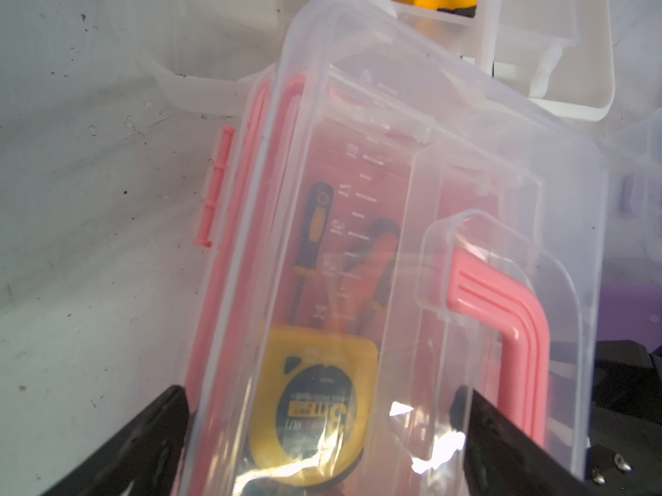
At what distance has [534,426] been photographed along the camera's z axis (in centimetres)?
9.9

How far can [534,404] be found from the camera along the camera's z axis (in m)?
0.101

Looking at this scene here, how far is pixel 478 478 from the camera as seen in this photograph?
0.274 ft

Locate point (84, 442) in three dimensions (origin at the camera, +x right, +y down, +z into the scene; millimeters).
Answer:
(-136, 100, 150)

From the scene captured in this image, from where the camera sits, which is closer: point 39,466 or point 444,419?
point 444,419

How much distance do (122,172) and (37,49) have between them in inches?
2.87

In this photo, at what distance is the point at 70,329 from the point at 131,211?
0.222 feet

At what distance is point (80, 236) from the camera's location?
0.152 meters

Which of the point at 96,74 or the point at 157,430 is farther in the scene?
the point at 96,74

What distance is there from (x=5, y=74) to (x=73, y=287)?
0.111m

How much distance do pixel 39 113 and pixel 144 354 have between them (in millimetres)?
137

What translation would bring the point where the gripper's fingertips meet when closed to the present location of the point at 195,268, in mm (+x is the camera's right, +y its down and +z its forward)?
(-83, -38, 77)

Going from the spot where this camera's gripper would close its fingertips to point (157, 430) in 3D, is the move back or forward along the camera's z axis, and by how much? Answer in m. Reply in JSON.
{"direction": "back", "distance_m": 0.019}

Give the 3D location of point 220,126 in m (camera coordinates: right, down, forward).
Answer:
(-0.073, -0.074, 0.179)

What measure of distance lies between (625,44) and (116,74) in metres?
0.558

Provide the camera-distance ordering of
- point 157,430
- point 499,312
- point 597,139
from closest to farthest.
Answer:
point 157,430
point 499,312
point 597,139

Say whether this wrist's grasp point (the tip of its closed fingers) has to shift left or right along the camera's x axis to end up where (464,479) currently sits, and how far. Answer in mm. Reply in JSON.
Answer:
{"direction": "right", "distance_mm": 48}

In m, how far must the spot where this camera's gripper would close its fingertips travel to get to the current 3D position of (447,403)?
0.049

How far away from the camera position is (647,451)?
0.158 m

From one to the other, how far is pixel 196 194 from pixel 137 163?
0.118 feet

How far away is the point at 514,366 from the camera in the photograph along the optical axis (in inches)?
3.96

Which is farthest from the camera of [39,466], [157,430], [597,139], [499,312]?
[597,139]

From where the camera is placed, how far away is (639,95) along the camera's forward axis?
366mm

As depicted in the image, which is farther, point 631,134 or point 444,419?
point 631,134

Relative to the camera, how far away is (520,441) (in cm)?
7.0

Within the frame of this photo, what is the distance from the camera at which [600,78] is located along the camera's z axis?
0.224m

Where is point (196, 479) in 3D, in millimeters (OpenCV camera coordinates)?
(-41, 66, 84)
